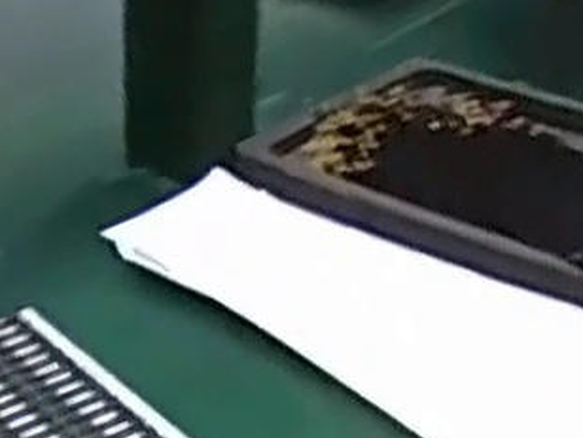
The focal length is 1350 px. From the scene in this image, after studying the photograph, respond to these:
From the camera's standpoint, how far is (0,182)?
0.94 metres

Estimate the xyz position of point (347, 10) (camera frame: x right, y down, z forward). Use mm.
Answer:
(37, -135, 886)

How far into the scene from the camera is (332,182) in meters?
0.55

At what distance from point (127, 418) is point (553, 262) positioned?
0.17 m

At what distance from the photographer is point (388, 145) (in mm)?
590

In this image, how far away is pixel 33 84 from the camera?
36.30 inches

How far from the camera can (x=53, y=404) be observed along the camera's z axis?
0.43 m

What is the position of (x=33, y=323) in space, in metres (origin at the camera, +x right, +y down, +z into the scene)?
(-0.091, 0.037, 0.475)

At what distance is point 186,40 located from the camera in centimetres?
54.9

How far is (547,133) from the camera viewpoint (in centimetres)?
61.5

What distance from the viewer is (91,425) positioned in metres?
0.43

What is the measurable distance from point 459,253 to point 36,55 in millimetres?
482

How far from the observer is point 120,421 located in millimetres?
426

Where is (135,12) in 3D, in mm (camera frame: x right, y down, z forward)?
(-63, -83, 550)
